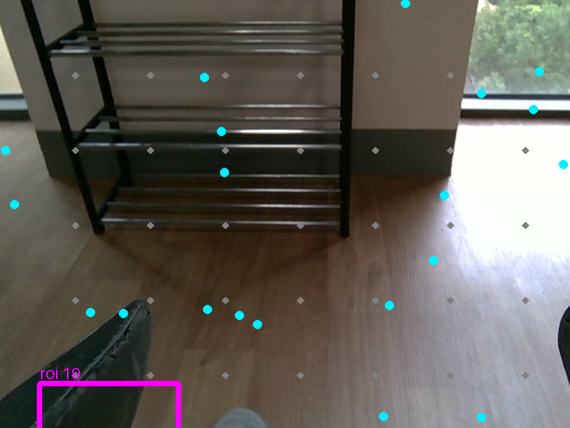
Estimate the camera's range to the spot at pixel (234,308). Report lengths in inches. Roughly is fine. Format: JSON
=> {"estimate_in": 31}
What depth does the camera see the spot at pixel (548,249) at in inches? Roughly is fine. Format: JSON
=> {"estimate_in": 35}
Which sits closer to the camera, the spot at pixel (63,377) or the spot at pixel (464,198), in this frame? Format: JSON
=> {"estimate": "spot at pixel (63,377)"}
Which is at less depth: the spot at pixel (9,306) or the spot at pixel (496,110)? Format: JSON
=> {"estimate": "spot at pixel (9,306)"}
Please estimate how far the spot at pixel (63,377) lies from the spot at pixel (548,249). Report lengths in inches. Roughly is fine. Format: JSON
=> {"estimate_in": 38}
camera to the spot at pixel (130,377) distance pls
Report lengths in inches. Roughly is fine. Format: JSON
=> {"estimate_in": 4}
